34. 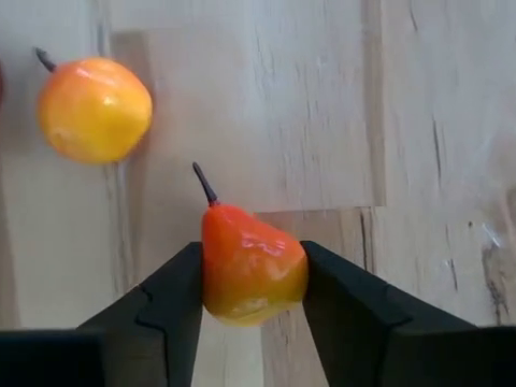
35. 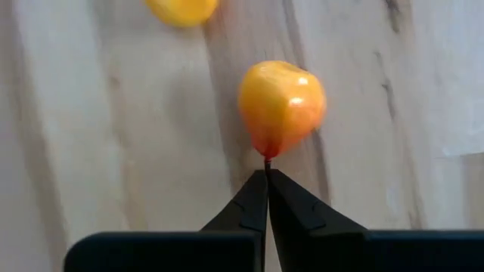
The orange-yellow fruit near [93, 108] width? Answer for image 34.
about 3.1 cm
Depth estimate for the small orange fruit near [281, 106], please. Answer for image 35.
about 8.8 cm
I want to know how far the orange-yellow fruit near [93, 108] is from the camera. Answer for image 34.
about 9.2 cm
